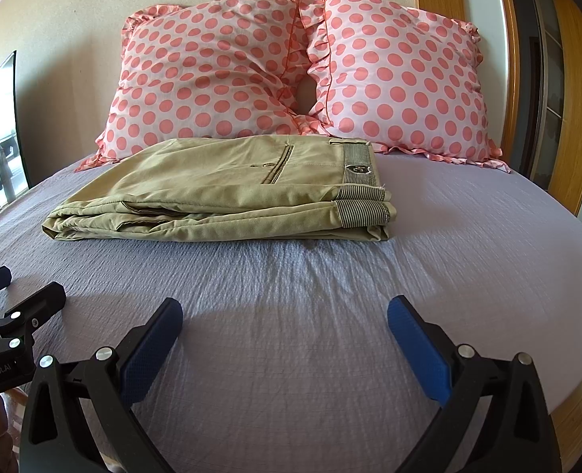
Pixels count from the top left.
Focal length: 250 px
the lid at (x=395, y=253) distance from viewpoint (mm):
Lid not visible.
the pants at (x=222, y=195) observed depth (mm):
155
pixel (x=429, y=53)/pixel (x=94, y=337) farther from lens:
pixel (x=429, y=53)
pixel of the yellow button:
No yellow button in this image.
